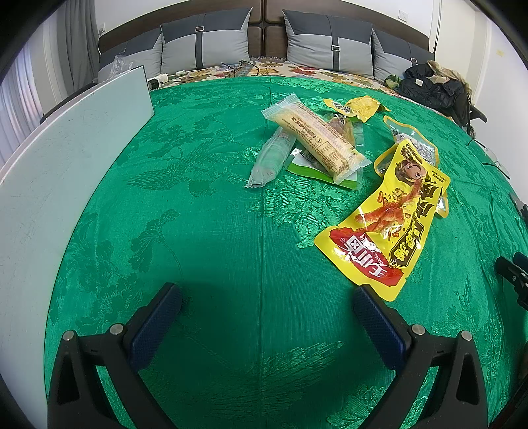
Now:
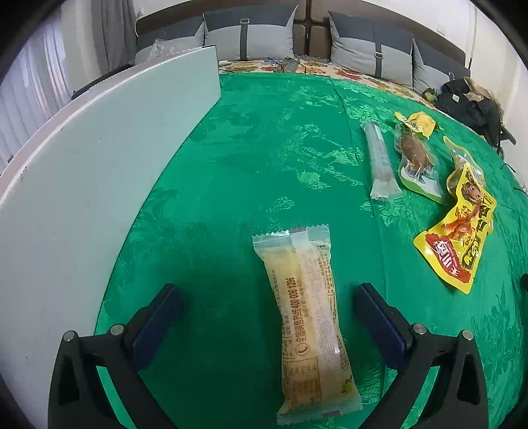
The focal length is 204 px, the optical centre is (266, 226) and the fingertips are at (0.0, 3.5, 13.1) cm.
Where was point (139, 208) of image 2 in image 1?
[71, 232]
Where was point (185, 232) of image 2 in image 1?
[97, 250]
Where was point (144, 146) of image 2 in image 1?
[69, 178]
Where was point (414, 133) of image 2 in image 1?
[347, 118]
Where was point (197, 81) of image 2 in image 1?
[122, 105]
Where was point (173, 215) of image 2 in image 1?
[92, 237]
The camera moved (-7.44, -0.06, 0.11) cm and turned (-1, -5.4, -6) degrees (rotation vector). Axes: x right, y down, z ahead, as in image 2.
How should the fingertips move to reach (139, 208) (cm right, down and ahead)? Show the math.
In image 1: (71, 232)
Lens distortion: too large to triangulate
Depth ≈ 15.3 cm
Right of the camera ≈ -11.2 cm
Down from the camera ≈ -1.6 cm
Offset = (right, down, depth) − fingertips = (-11.2, -1.6, 15.3) − (0.0, 3.5, 13.1) = (-11.2, -5.1, 2.2) cm
Is that point where the fingertips would close? no
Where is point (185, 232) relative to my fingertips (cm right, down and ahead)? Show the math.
In image 1: (97, 250)
Lens distortion: too large to triangulate
Depth ≈ 14.2 cm
Right of the camera ≈ -6.0 cm
Down from the camera ≈ 0.4 cm
Offset = (right, down, depth) − fingertips = (-6.0, 0.4, 14.2) − (0.0, 3.5, 13.1) = (-6.0, -3.1, 1.1) cm
Is that point where the fingertips would close? no
